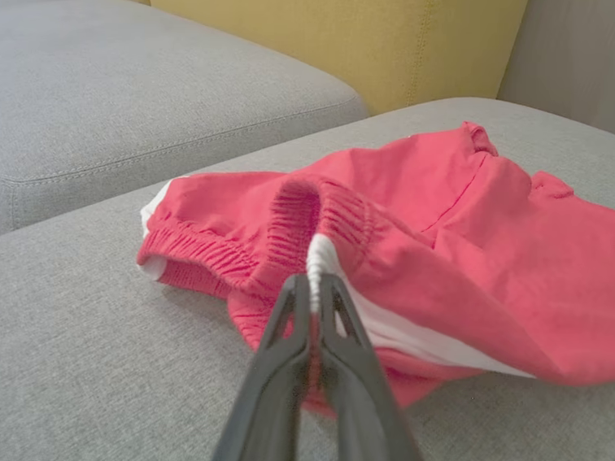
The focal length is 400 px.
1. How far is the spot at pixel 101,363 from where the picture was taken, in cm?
17.7 centimeters
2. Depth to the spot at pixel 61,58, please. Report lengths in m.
0.635 meters
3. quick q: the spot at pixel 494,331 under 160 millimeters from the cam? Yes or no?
yes
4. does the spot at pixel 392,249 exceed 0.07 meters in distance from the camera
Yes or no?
yes
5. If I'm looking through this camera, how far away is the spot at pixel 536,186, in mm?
311 millimeters
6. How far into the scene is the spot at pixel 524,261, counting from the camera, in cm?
21.7 centimeters
